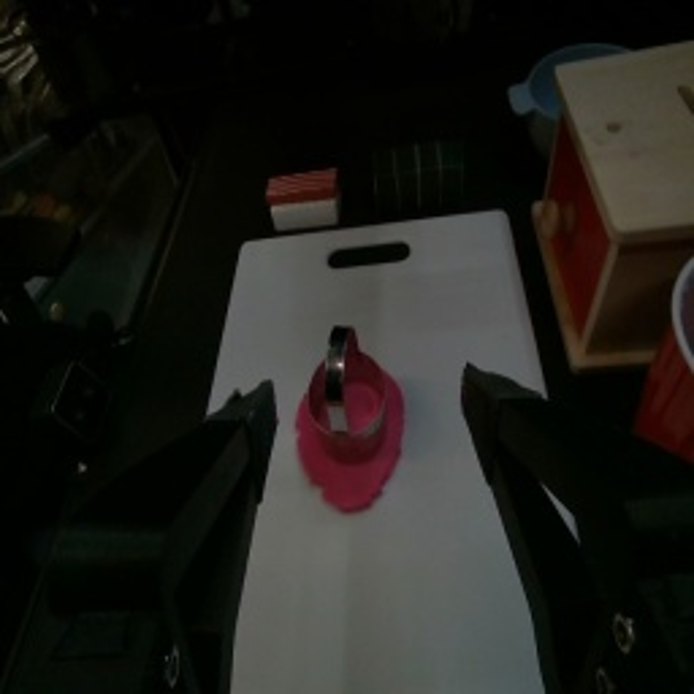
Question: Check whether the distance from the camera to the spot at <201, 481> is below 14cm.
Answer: yep

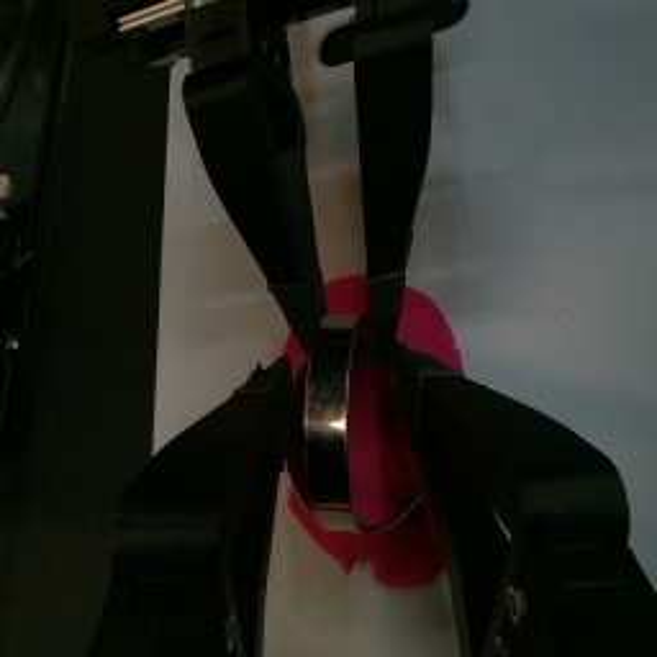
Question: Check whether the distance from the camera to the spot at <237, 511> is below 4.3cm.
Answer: nope

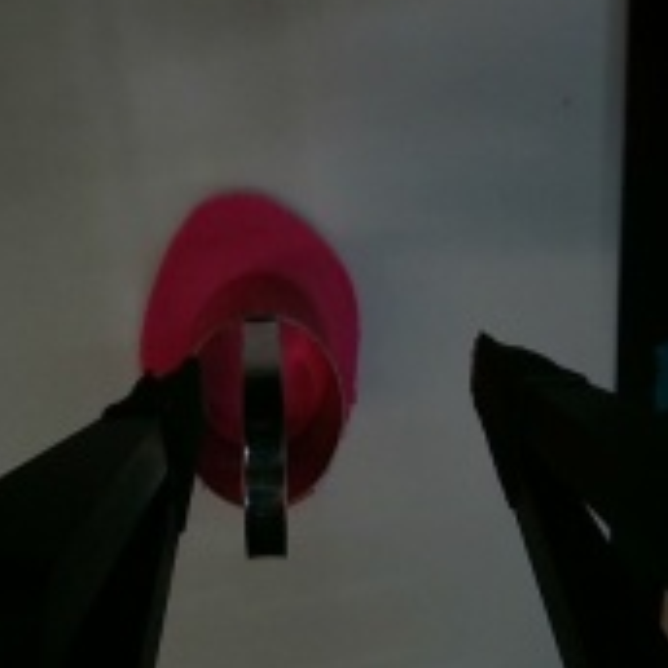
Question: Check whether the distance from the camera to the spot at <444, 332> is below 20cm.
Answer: nope

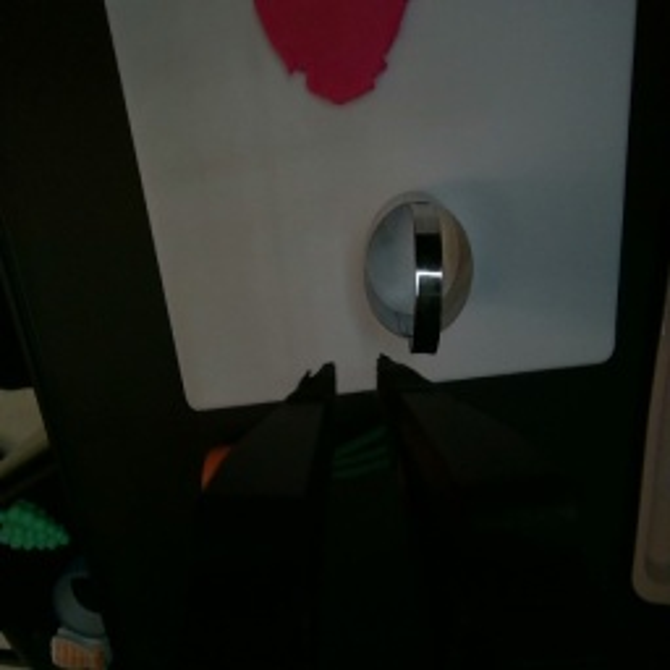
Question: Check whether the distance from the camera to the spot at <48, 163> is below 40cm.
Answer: yep

